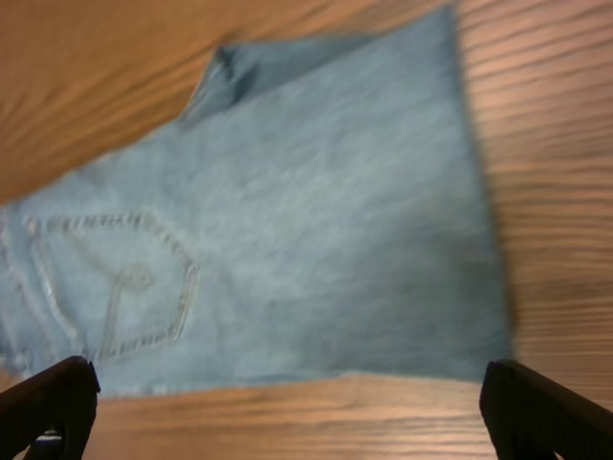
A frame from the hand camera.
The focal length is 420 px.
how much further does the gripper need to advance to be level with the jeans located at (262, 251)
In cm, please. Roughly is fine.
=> Something like 18 cm.
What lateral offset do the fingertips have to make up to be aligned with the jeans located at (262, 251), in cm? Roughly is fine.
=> 2 cm to the left or so.
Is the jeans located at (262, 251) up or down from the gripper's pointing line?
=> It's down in the gripper's frame.
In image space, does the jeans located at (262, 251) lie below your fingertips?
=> No.
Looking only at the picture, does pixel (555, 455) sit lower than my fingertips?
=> Yes.
